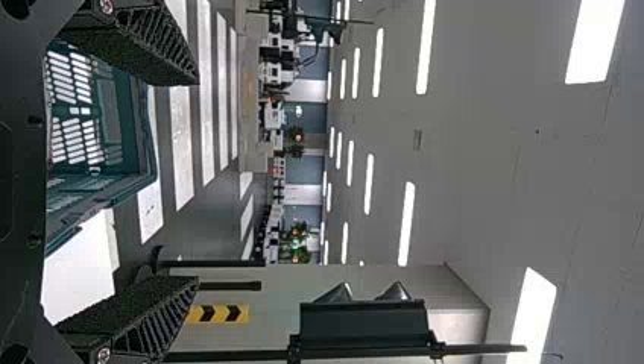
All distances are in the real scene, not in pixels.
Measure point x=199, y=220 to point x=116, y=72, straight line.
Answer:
Estimated: 12.4 feet.
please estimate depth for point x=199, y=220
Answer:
It's roughly 13.1 feet from the lens.
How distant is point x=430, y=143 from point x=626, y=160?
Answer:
Close to 7.7 feet.
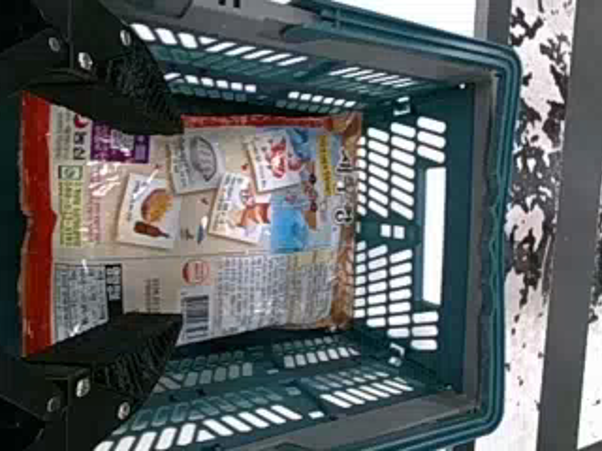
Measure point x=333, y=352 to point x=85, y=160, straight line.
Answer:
Estimated: 0.7 feet.
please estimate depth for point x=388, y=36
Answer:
It's roughly 0.6 feet from the lens.
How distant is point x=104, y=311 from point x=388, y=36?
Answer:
Close to 0.7 feet.
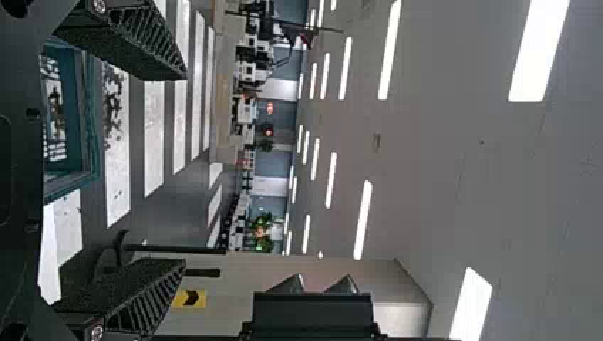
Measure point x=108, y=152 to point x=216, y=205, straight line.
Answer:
Estimated: 19.5 feet.
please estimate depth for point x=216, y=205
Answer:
It's roughly 26.6 feet from the lens.
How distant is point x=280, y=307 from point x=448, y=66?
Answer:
Close to 8.0 feet.
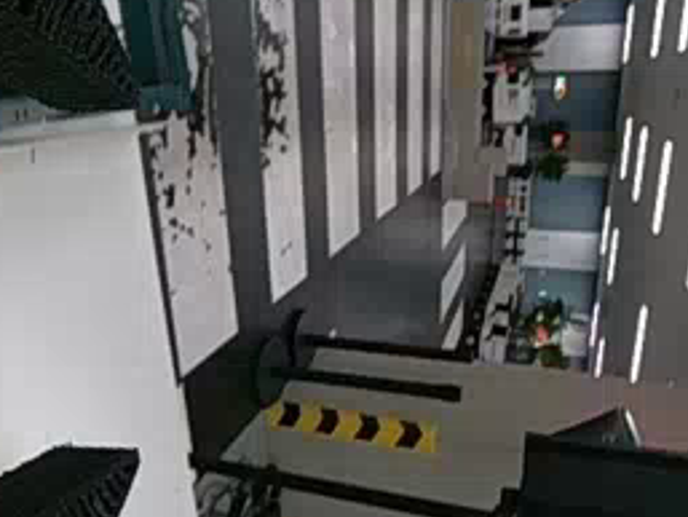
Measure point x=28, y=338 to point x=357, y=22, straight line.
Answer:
Estimated: 11.0 feet.
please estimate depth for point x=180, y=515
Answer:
It's roughly 2.5 feet from the lens.
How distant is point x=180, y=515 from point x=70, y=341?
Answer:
Close to 1.1 feet.
